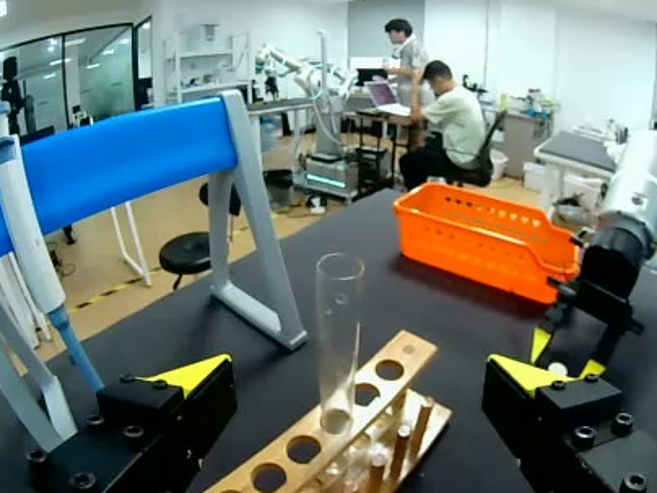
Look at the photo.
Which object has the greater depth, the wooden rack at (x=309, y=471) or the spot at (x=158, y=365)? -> Probably the spot at (x=158, y=365).
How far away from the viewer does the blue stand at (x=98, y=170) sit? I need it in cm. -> Somewhere near 21.9 centimeters.
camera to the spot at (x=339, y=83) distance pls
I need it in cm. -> Looks like 328.5 centimeters.
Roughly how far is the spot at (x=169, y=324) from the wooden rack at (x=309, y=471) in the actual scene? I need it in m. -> I'd say 0.312 meters.
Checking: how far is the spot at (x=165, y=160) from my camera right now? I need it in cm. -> 25.9 centimeters.
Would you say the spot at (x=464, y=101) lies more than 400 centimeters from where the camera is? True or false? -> false
